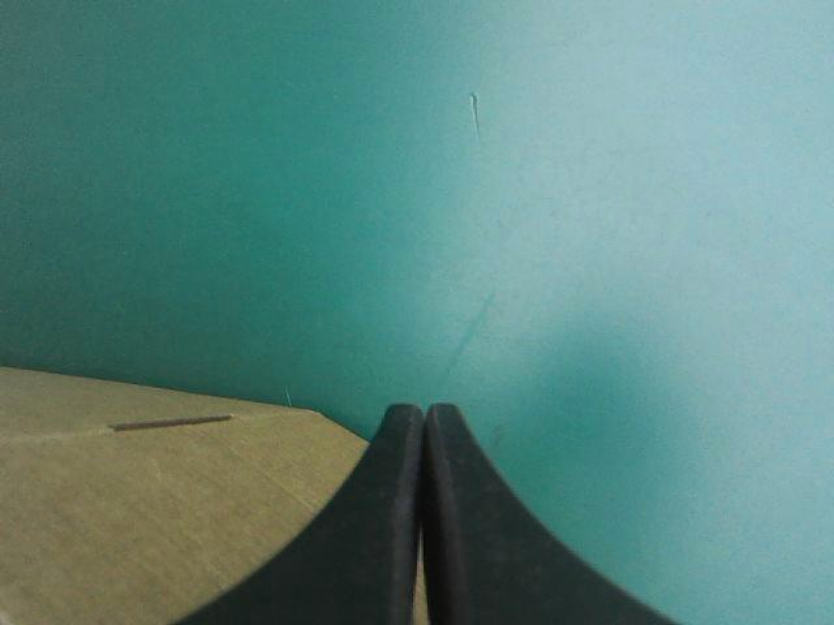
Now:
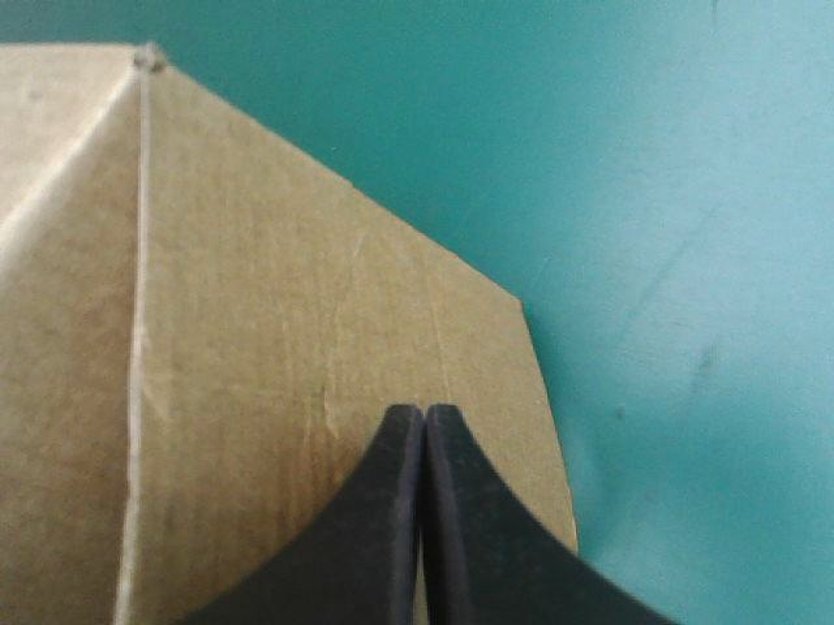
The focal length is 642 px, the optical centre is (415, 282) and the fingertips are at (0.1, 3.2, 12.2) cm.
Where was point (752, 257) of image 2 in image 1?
[525, 340]
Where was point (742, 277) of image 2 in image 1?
[519, 360]
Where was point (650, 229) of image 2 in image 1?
[438, 319]
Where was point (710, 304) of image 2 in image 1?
[497, 386]
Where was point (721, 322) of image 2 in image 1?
[507, 402]
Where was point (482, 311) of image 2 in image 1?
[296, 439]
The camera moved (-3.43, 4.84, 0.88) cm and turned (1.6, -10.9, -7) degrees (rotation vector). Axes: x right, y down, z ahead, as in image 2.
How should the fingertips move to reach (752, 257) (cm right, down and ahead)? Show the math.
Same point in image 1: (525, 340)
Lens distortion: small
Corrected for the turn = (525, 340) rotated by (-1.6, 10.9, 7) degrees = (647, 383)
Shift in y = 383 - 257 = 126 px
Pixels from centre = 383 - 282 = 101 px
Depth = (focal length * move down - pixels from centre * move ahead) / shift = (642 * 4.84 - 101 * 0.88) / 126 = (3107.28 - 88.88) / 126 = 3018.4 / 126 = 24.0 cm
Right of the camera ≈ 12.4 cm
Down from the camera ≈ -0.9 cm
Offset = (right, down, depth) - fingertips = (12.4, -0.9, 24.0) - (0.1, 3.2, 12.2) = (12.3, -4.1, 11.8) cm
Between the fingers? no
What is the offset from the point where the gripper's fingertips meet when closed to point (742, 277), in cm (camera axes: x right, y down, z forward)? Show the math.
Same point in image 1: (519, 360)
Lens distortion: small
Corrected for the turn = (519, 360) rotated by (-1.6, 10.9, 7) degrees = (638, 403)
Shift in y = 403 - 277 = 126 px
Pixels from centre = 403 - 282 = 121 px
Depth = (focal length * move down - pixels from centre * move ahead) / shift = (642 * 4.84 - 121 * 0.88) / 126 = (3107.28 - 106.48) / 126 = 3000.8 / 126 = 23.8 cm
Right of the camera = (x - centre x) * depth / focal length = (742 - 415) * 23.8 / 642 = 12.1 cm
Down from the camera = (y - centre y) * depth / focal length = (277 - 282) * 23.8 / 642 = -0.2 cm
Offset = (right, down, depth) - fingertips = (12.1, -0.2, 23.8) - (0.1, 3.2, 12.2) = (12.0, -3.4, 11.6) cm
Between the fingers? no
